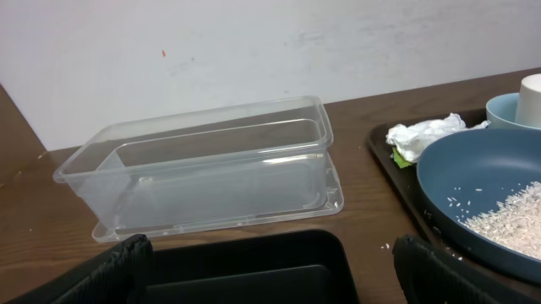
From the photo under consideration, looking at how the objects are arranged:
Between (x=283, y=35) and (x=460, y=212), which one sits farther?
(x=283, y=35)

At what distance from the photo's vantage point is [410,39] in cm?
55.1

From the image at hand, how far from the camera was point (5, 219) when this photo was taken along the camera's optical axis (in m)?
0.434

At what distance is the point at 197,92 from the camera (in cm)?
58.5

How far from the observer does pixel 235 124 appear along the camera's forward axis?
0.399m

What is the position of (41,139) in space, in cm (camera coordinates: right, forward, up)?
(-53.1, 62.5, 2.9)

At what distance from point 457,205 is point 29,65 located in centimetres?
76.9

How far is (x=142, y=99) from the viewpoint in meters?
0.587

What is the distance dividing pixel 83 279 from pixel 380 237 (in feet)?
0.917

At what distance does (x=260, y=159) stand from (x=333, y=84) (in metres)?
0.376

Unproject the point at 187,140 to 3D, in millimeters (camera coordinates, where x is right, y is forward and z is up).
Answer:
(-128, 411, 18)

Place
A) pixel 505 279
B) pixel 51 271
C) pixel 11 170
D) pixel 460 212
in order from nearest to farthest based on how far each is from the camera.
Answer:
pixel 505 279 < pixel 460 212 < pixel 51 271 < pixel 11 170

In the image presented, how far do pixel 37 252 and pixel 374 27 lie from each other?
0.658m

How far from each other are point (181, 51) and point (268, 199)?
14.83 inches

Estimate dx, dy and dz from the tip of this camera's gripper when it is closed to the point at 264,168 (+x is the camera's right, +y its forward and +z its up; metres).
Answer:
(-0.008, 0.197, 0.017)

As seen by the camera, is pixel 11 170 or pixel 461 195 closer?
pixel 461 195

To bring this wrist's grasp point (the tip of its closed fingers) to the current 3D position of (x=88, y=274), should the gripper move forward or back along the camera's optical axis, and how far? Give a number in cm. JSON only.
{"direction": "back", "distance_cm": 2.7}

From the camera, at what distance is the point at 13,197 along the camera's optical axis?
488 millimetres

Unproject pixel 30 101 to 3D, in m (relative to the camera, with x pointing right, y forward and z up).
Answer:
(-0.517, 0.580, 0.108)

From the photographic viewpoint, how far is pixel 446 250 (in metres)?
0.253

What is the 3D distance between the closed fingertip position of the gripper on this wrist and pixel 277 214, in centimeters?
24.5

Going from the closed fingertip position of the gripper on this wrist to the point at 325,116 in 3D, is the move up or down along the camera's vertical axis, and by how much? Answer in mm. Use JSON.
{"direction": "up", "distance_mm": 75}

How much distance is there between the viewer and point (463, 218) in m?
0.282

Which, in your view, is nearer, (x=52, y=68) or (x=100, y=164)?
(x=100, y=164)

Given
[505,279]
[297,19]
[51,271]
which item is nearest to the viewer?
[505,279]

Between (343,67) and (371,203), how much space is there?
1.122 ft

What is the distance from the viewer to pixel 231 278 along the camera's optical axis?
0.271 meters
